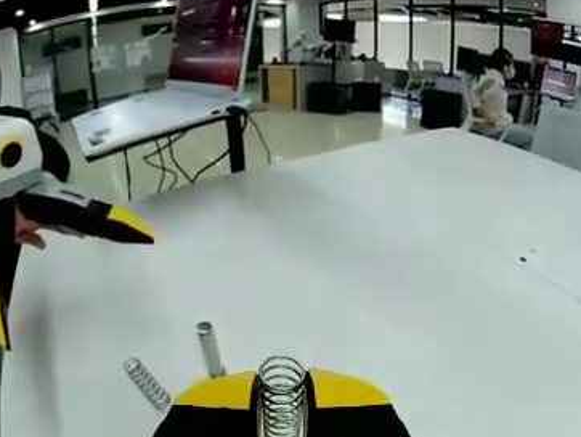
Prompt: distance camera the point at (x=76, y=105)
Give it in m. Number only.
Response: 4.595

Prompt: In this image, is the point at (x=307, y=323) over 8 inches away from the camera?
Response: Yes.

